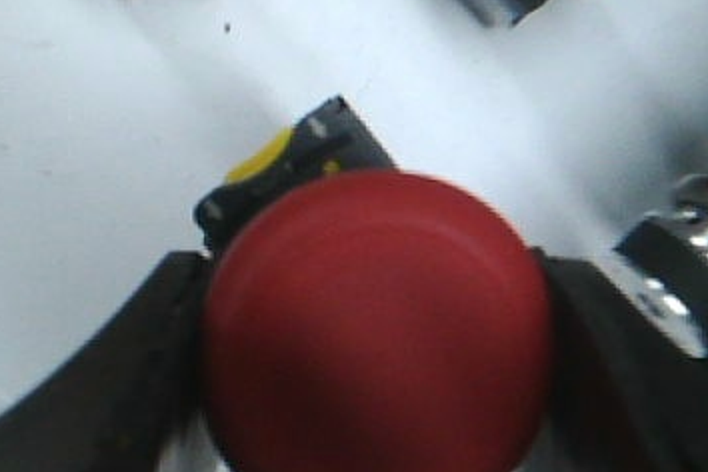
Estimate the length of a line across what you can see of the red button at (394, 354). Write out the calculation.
Actual size ≈ 3.8 cm
Opposite edges: (205, 354), (549, 354)
Size in pixels = 549 - 205 = 344 px
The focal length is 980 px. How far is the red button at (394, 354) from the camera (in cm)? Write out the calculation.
Depth = focal length · actual size / size in pixels = 980 · 3.8 / 344 = 10.8 cm
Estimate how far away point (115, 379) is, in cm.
8.8
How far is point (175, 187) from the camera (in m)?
0.240
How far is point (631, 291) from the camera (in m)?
0.203
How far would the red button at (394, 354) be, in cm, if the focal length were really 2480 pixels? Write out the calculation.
Depth = focal length · actual size / size in pixels = 2480 · 3.8 / 344 = 27.4 cm
